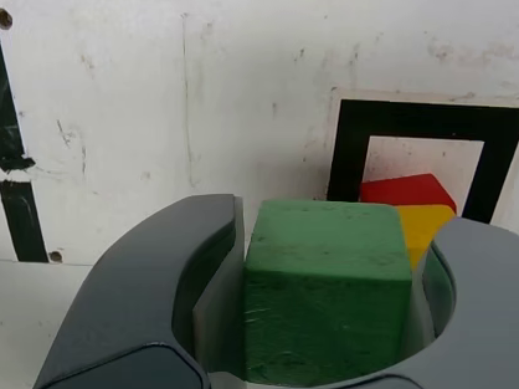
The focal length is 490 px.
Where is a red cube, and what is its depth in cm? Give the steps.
Location: (402, 190)
Opposite edges: (361, 182), (449, 194)
Apparent size = √((449 - 361)² + (194 - 182)²) = 89 px
Actual size ≈ 4.6 cm
Depth = focal length × actual size / apparent size = 490 × 4.6 / 89 = 25.3 cm
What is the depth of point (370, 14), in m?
0.226
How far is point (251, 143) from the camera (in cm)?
26.3
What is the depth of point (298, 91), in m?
0.247
